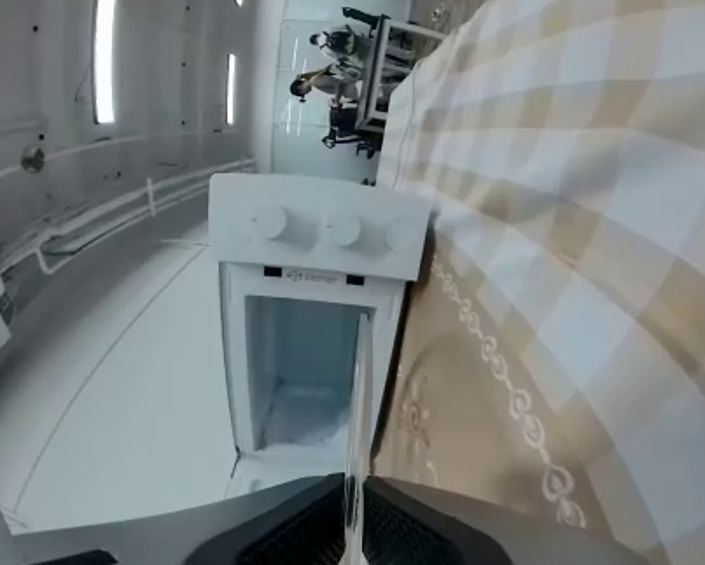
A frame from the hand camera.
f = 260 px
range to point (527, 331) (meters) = 0.138
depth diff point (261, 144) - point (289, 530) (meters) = 4.659
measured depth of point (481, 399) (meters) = 0.166
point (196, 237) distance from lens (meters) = 2.783
